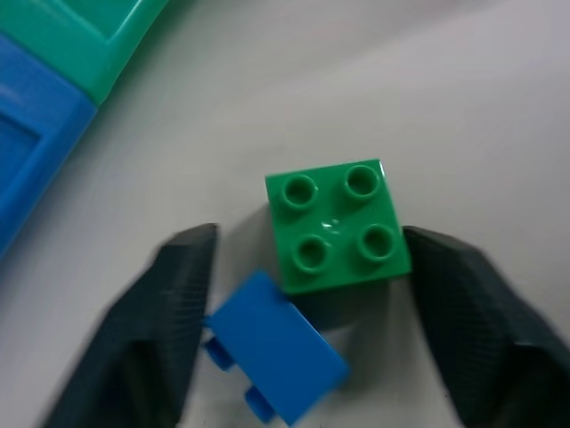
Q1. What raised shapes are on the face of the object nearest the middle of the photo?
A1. Four round, hollow studs

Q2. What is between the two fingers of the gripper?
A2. A green toy block and a blue toy block are between the fingers.

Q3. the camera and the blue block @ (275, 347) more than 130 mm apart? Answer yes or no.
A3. No

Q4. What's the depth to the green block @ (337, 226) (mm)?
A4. 90 mm

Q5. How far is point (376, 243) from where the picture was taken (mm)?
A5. 90 mm

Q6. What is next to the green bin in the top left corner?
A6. A blue bin is next to it.

